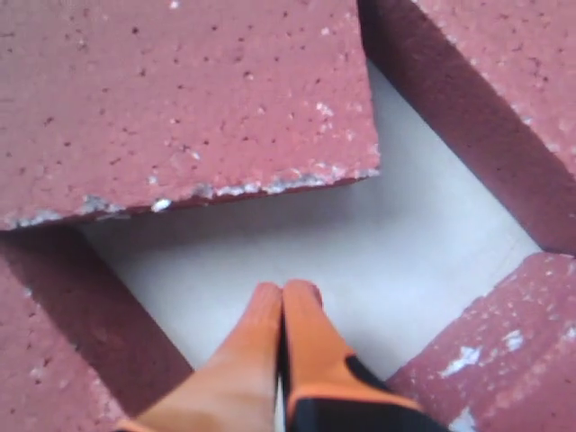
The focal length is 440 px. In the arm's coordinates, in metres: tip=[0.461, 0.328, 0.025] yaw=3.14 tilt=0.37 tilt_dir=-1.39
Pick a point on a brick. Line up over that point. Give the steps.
Brick: at (484, 69)
Where the gripper would land: (285, 315)
Error right in the picture ≈ 0.050 m
Error up in the picture ≈ 0.065 m
Picture right, in the arm's axes = (cos(yaw), sin(yaw)) = (cos(3.14), sin(3.14)) = (-1.000, 0.002)
Picture up, in the arm's axes = (-sin(yaw), cos(yaw)) = (-0.002, -1.000)
Move = error right * picture right + error up * picture up = 0.050 * (-1.000, 0.002) + 0.065 * (-0.002, -1.000) = (-0.050, -0.065) m
Goal = tip + move = (0.461, 0.328) + (-0.050, -0.065) = (0.411, 0.263) m
Distance to move = sqrt((-0.050)^2 + (-0.065)^2) = 0.082 m
Lined up to begin with (within 0.02 m)? 0.082 >= 0.02, so no
